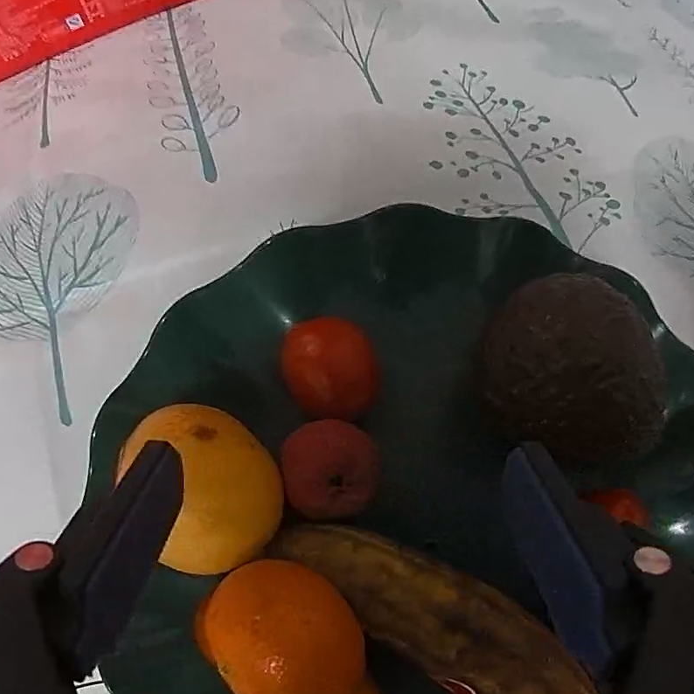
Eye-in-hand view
If I tell a helper to swap the brown banana with the dark red lychee-like fruit at (329, 469), in which direction would they carry the dark red lychee-like fruit at (329, 469) across the image, right or left?
Answer:
right
With image x growing to the right, if the target is the dark avocado and the gripper is at the yellow-orange fruit at (214, 489), is the error (target x minus gripper x) negative or positive?
Answer:
positive
After turning this image a quarter turn counterclockwise, is the dark avocado below or above the dark red lychee-like fruit at (329, 469)?
Answer:
above
Counting items across the picture from one side, which side, right or left, should you count from for the brown banana to be counted before the red tomato at (329, 367)?
Answer:
right
With y measured upward from the image's bottom edge, is the y of the yellow-orange fruit at (214, 489) less than the y of the dark avocado?
Answer:
yes
